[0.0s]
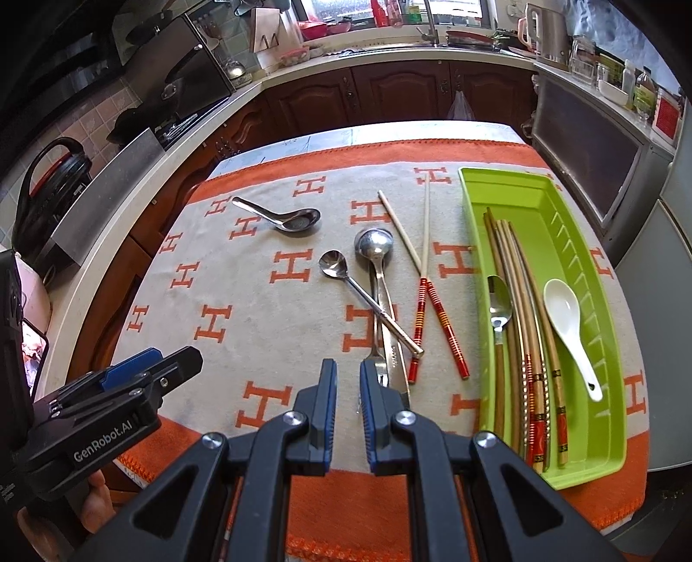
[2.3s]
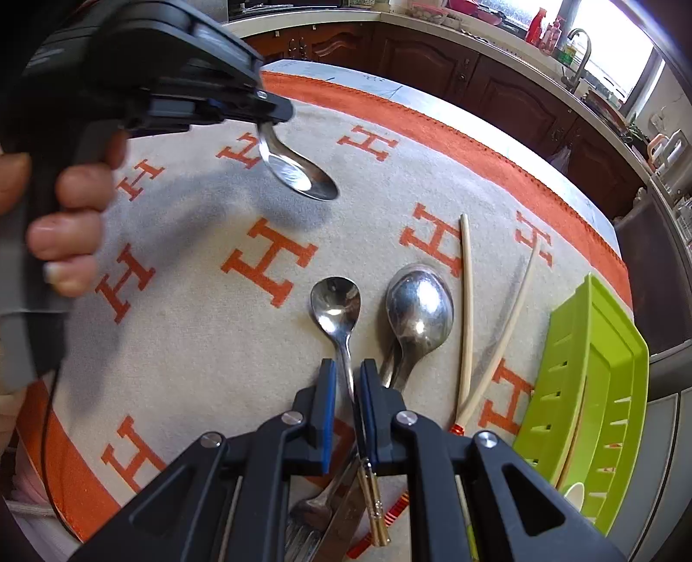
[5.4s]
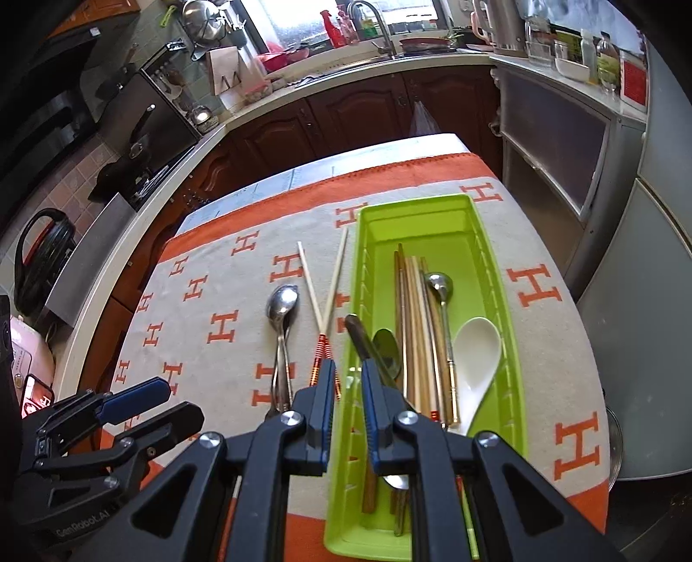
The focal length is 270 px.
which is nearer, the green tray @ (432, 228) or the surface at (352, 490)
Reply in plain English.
Depth-wise, of the green tray @ (432, 228) and the surface at (352, 490), the nearer is the surface at (352, 490).
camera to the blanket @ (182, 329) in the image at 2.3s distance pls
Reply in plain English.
The estimated depth of the blanket @ (182, 329) in the image at 2.3s from the camera is 12.7 cm.
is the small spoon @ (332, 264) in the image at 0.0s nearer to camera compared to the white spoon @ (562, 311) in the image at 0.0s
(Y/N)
N
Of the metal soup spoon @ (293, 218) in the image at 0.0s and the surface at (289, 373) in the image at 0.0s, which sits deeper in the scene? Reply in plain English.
Given the metal soup spoon @ (293, 218) in the image at 0.0s and the surface at (289, 373) in the image at 0.0s, the farther one from the lens is the metal soup spoon @ (293, 218) in the image at 0.0s.
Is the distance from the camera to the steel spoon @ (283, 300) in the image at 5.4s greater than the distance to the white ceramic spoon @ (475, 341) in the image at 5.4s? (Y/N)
Y
